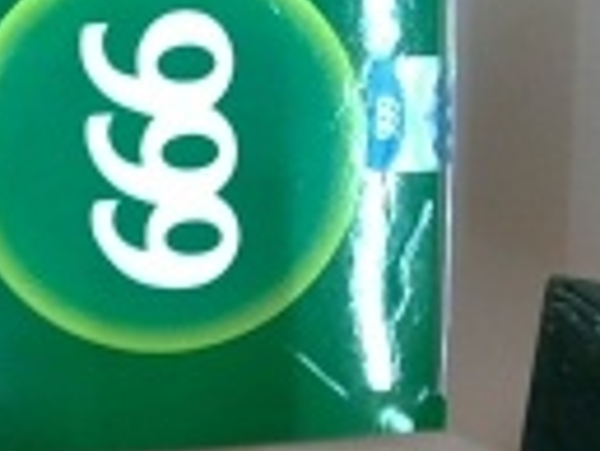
- Does the green packet at (x=165, y=132) lie farther from the camera than the point at (x=569, y=406)?
(A) No
(B) Yes
- (B) Yes
- is the point at (x=397, y=220) more distant from the lens than the point at (x=462, y=206)
(A) Yes
(B) No
- (B) No
- How far is the point at (x=113, y=67) from the green packet at (x=165, y=132)? Use cm.
- 1.1 cm.
